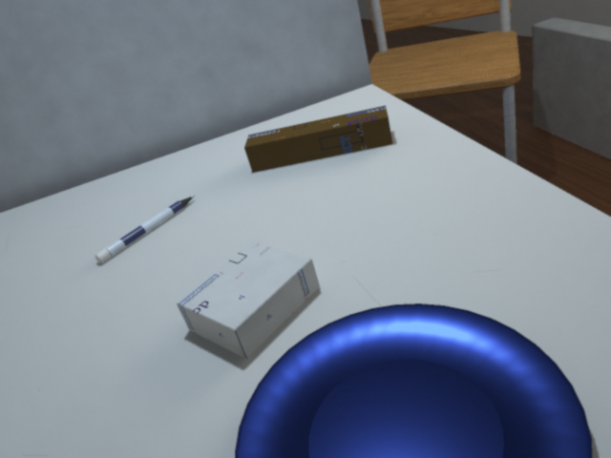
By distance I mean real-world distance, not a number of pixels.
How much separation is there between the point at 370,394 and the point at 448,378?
5.3 centimetres

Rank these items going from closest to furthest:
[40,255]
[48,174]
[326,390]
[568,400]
[568,400] < [326,390] < [40,255] < [48,174]

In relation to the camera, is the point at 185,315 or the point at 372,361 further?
the point at 185,315

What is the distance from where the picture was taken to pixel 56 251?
2.197 ft

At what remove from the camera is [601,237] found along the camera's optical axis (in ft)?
1.465

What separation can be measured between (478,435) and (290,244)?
0.928 feet

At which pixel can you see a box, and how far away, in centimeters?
(249, 297), 44.0 centimeters

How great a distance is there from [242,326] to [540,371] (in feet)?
0.700

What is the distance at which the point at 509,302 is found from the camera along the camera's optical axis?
409 mm

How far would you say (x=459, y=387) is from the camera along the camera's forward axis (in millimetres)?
351

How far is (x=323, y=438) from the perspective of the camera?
0.344m

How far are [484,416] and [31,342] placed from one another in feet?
1.385

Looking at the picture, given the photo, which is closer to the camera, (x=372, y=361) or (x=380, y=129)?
(x=372, y=361)

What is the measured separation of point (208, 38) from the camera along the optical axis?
0.831 metres

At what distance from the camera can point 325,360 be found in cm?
39.1

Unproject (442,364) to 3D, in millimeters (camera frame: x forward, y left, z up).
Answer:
(371, -95, -94)

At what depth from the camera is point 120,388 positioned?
0.434 metres

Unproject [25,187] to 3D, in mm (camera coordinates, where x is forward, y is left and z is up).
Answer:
(852, 448, 66)
